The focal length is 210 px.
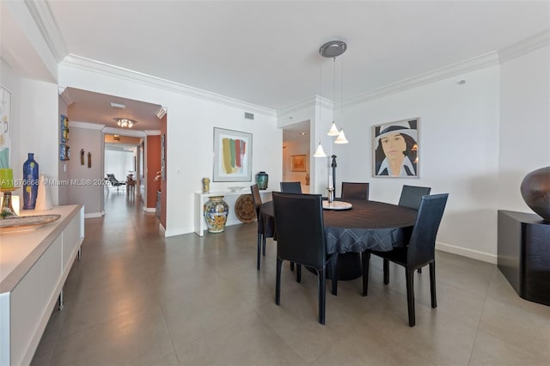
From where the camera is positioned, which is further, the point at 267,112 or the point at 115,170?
the point at 115,170

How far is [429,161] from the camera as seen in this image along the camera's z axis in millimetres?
3215

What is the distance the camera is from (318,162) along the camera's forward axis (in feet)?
14.4

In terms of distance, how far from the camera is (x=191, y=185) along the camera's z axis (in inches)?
156

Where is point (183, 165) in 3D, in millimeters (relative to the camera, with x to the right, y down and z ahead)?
(-1692, -326, 3848)

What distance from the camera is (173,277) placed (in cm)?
228

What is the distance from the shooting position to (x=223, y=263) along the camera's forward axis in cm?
267

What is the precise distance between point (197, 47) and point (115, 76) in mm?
1533

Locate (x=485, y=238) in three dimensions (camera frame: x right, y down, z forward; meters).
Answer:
(2.78, 0.73, 2.75)

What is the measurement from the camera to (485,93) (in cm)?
274

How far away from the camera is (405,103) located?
3480 millimetres

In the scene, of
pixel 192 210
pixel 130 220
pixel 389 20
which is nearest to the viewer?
pixel 389 20

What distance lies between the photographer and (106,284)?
2.11 metres

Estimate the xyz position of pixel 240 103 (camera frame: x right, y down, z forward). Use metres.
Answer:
(-0.75, -1.70, 4.46)

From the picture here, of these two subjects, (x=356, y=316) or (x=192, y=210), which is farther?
(x=192, y=210)

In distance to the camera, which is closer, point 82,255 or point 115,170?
point 82,255

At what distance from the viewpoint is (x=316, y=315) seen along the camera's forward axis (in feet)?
5.57

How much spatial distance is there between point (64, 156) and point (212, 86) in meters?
2.65

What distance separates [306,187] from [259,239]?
17.4 ft

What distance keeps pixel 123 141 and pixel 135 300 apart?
7.77 meters

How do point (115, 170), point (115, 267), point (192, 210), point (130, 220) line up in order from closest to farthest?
point (115, 267)
point (192, 210)
point (130, 220)
point (115, 170)

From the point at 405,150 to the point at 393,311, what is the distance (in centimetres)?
263

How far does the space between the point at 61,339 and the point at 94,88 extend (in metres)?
3.07
